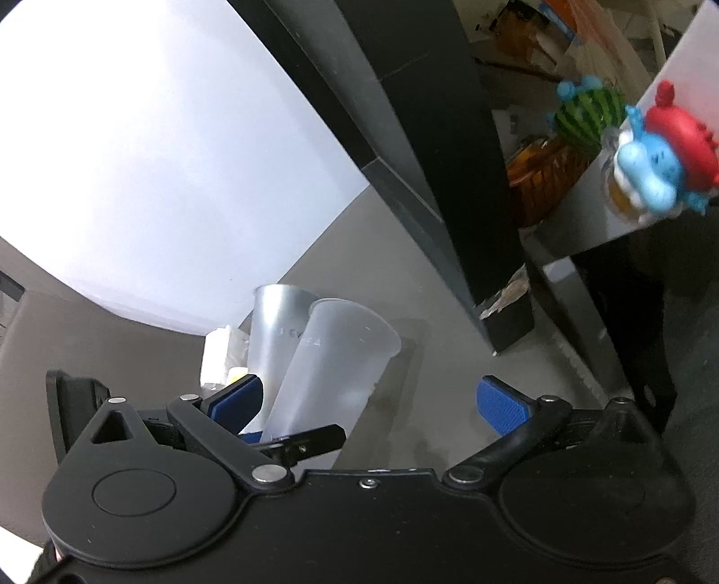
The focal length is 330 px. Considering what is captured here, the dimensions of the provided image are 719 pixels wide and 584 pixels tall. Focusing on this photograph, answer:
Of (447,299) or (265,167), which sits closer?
(447,299)

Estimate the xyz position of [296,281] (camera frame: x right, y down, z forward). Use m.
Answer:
(-0.098, -0.032, 0.441)

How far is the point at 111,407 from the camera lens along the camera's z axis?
0.235 ft

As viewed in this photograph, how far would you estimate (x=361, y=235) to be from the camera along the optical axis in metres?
0.371

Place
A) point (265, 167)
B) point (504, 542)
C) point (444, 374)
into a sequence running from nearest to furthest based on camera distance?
point (504, 542), point (444, 374), point (265, 167)

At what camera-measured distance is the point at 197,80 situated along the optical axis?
266 millimetres

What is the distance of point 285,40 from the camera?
24.9 centimetres

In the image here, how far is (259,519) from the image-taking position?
0.148 feet

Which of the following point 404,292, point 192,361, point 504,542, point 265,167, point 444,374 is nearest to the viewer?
point 504,542

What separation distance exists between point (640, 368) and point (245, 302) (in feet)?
1.736

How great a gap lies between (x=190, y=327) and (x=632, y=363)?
590 mm

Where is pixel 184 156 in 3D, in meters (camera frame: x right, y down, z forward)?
(-0.223, -0.180, 0.328)

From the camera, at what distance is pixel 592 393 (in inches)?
6.88

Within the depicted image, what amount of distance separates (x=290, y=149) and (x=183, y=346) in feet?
1.075

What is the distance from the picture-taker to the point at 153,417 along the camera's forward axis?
3.06 inches

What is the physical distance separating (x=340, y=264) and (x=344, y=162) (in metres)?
0.131

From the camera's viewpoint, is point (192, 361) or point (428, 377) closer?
point (428, 377)

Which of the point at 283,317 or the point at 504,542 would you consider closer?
the point at 504,542

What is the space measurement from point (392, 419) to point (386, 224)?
199 mm

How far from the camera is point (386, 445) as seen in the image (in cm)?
25.5

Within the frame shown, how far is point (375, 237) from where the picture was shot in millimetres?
352

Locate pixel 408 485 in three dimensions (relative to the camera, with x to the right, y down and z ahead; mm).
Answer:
(7, 33, 55)

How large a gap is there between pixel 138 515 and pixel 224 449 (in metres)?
0.027
